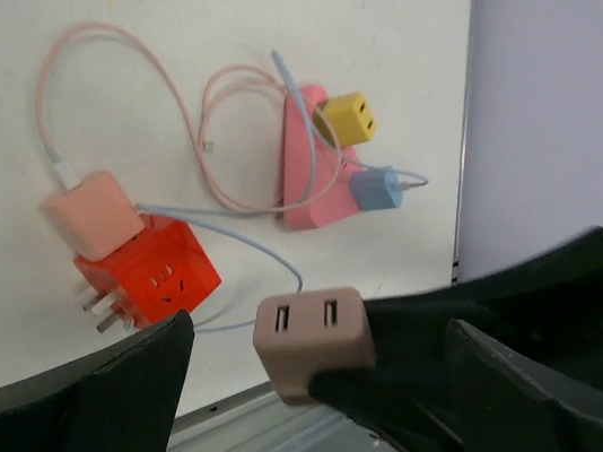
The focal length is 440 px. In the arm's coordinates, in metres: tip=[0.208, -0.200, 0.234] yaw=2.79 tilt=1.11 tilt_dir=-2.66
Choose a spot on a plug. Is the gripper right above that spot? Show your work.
Plug: at (308, 333)
Spot straight below the gripper: (276, 317)
Error right in the picture ≈ 0.003 m
Error up in the picture ≈ -0.004 m
Picture right, in the arm's axes = (cos(yaw), sin(yaw)) = (cos(2.79), sin(2.79)) = (-0.939, 0.344)
Picture up, in the arm's axes = (-sin(yaw), cos(yaw)) = (-0.344, -0.939)
Move = error right · picture right + error up · picture up = 0.003 · (-0.939, 0.344) + (-0.004) · (-0.344, -0.939) = (-0.001, 0.005) m
Target = tip + move = (0.208, -0.200) + (-0.001, 0.005) = (0.207, -0.195) m
Distance to move = √((-0.001)² + 0.005²) = 0.005 m
Lined up (within 0.02 m)? 0.005 < 0.02, so yes
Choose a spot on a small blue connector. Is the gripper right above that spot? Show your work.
Small blue connector: at (376, 191)
Spot straight below the gripper: (276, 317)
Error right in the picture ≈ 0.275 m
Error up in the picture ≈ 0.054 m
Picture right, in the arm's axes = (cos(yaw), sin(yaw)) = (cos(2.79), sin(2.79)) = (-0.939, 0.344)
Picture up, in the arm's axes = (-sin(yaw), cos(yaw)) = (-0.344, -0.939)
Move = error right · picture right + error up · picture up = 0.275 · (-0.939, 0.344) + 0.054 · (-0.344, -0.939) = (-0.277, 0.044) m
Target = tip + move = (0.208, -0.200) + (-0.277, 0.044) = (-0.069, -0.156) m
Distance to move = √((-0.277)² + 0.044²) = 0.280 m
Lined up (within 0.02 m)? 0.280 ≥ 0.02, so no
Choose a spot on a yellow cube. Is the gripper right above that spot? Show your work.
Yellow cube: at (349, 113)
Spot straight below the gripper: (276, 317)
Error right in the picture ≈ 0.214 m
Error up in the picture ≈ 0.119 m
Picture right, in the arm's axes = (cos(yaw), sin(yaw)) = (cos(2.79), sin(2.79)) = (-0.939, 0.344)
Picture up, in the arm's axes = (-sin(yaw), cos(yaw)) = (-0.344, -0.939)
Move = error right · picture right + error up · picture up = 0.214 · (-0.939, 0.344) + 0.119 · (-0.344, -0.939) = (-0.242, -0.038) m
Target = tip + move = (0.208, -0.200) + (-0.242, -0.038) = (-0.034, -0.238) m
Distance to move = √((-0.242)² + (-0.038)²) = 0.245 m
Lined up (within 0.02 m)? 0.245 ≥ 0.02, so no
